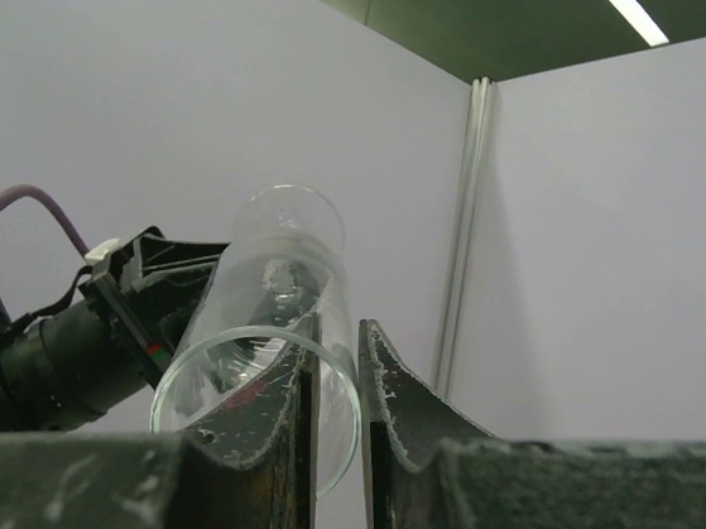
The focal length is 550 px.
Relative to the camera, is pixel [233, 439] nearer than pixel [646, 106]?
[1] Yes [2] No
1
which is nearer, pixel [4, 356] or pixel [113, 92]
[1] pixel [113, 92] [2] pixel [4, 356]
2
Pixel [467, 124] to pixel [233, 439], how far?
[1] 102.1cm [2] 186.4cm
1
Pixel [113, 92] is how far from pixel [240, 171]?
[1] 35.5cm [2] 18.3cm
2
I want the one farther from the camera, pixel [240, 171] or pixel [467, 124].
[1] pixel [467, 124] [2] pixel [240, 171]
1
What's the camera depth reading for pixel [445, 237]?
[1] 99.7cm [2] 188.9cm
1
